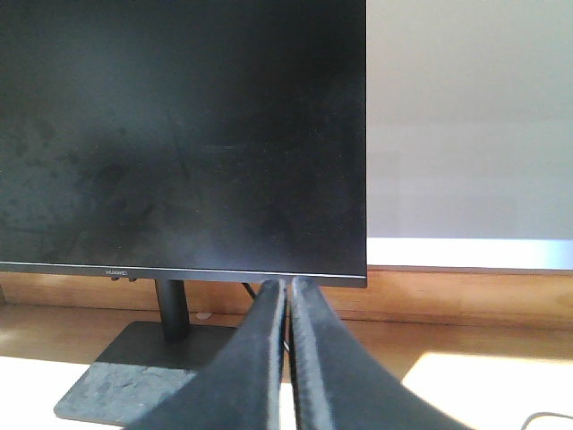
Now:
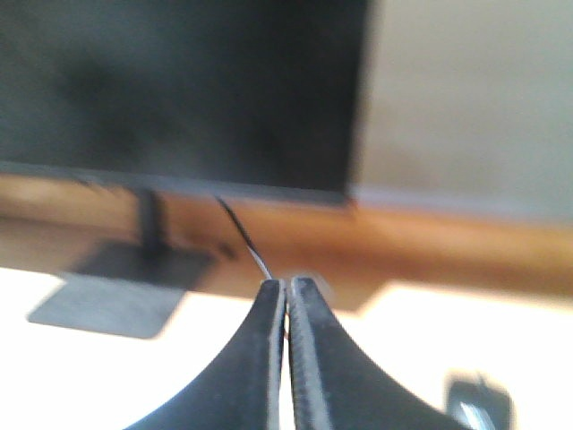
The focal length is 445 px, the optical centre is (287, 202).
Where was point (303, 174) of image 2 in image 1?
[320, 256]
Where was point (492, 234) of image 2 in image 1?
[519, 290]
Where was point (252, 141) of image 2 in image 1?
[268, 227]
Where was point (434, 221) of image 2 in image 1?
[458, 281]
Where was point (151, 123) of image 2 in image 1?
[170, 217]
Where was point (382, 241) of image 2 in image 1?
[407, 304]
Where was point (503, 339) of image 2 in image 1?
[543, 406]
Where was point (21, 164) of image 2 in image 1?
[48, 264]
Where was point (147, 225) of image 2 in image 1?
[171, 307]
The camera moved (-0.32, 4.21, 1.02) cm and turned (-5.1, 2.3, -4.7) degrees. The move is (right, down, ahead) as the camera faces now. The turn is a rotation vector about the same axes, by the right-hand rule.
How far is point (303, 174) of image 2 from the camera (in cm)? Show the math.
In image 1: (320, 256)
Lens distortion: small
With the camera's turn undone = (320, 256) rotated by (5.1, -2.3, 4.7) degrees = (299, 218)
Parallax in y = 218 - 174 = 44 px
Pixels from centre = 218 - 202 = 16 px
Depth = (focal length · move down - pixels from centre · move ahead) / parallax = (445 · 4.21 - 16 · 1.02) / 44 = (1873.45 - 16.32) / 44 = 1857.13 / 44 = 42.2 cm
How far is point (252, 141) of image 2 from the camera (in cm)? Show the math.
In image 1: (268, 227)
Lens distortion: small
With the camera's turn undone = (268, 227) rotated by (5.1, -2.3, 4.7) degrees = (250, 185)
Parallax in y = 185 - 141 = 44 px
Pixels from centre = 185 - 202 = -17 px
Depth = (focal length · move down - pixels from centre · move ahead) / parallax = (445 · 4.21 - (-17) · 1.02) / 44 = (1873.45 - (-17.34)) / 44 = 1890.79 / 44 = 43.0 cm
